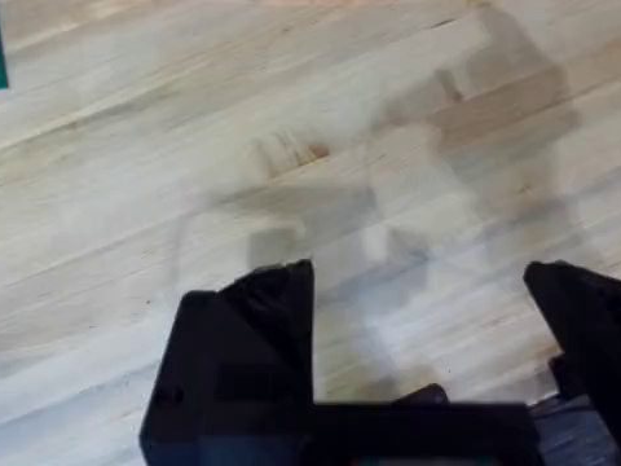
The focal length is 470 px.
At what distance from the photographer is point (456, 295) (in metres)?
0.542

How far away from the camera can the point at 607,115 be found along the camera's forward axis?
1.802ft

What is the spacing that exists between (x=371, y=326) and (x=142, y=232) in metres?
0.277

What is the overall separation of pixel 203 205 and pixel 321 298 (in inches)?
6.61

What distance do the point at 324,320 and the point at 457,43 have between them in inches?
13.76

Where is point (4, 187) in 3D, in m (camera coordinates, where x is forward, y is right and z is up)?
(0.511, -0.330, 0.049)

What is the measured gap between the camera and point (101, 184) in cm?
51.7

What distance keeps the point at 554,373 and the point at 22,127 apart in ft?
2.156

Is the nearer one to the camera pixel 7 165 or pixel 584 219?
pixel 7 165

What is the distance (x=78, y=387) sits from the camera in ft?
1.699

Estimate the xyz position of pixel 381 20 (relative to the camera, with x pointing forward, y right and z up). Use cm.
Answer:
(53.3, 7.9, 23.9)

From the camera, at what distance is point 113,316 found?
51.9 cm

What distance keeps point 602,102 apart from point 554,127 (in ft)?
0.212

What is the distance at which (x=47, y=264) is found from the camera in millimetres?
515

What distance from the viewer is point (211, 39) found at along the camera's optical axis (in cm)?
52.2

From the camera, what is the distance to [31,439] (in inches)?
20.28

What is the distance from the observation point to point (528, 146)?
0.544 meters

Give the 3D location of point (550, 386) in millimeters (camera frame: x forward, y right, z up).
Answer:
(550, 282, -180)

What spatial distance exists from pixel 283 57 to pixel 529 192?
32.0cm
